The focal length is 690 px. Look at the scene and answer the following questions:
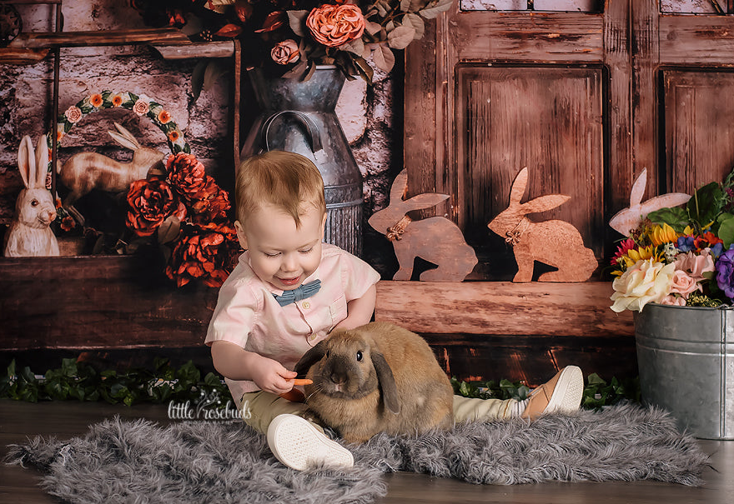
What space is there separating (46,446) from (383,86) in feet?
5.23

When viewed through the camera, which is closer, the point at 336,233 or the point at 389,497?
the point at 389,497

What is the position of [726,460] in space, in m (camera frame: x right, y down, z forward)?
(0.92, 0.54, 1.77)

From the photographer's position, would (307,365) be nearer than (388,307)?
Yes

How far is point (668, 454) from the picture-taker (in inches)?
65.3

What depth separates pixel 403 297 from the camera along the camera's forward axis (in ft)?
8.23

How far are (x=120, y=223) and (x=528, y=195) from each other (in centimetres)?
150

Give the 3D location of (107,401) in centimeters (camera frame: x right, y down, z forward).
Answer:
(-90, 52, 240)

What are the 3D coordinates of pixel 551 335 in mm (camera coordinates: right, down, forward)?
(665, 300, 2482)

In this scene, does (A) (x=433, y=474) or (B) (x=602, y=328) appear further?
(B) (x=602, y=328)

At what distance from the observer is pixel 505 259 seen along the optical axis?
2.50 meters

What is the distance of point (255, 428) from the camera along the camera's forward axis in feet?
6.22

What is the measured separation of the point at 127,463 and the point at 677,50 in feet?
7.26

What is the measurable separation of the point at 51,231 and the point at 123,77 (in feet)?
2.08

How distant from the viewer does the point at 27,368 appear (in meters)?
2.50

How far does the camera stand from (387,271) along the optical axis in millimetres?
2523

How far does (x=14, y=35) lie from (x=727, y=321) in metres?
2.64

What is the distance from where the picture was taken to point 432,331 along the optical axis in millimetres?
2504

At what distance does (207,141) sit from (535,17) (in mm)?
1282

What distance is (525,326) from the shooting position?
2485 millimetres

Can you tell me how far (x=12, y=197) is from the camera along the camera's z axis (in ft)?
8.59
